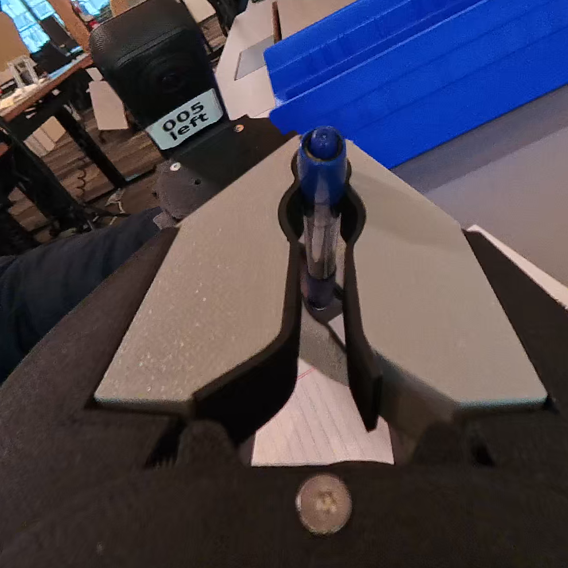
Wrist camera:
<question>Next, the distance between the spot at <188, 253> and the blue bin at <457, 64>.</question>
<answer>12.7 inches</answer>
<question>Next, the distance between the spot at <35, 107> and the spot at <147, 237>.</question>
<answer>95.7 inches</answer>
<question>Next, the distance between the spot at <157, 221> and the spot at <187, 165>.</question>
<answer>1.3 inches</answer>
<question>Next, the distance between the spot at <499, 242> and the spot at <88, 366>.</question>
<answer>10.1 inches</answer>
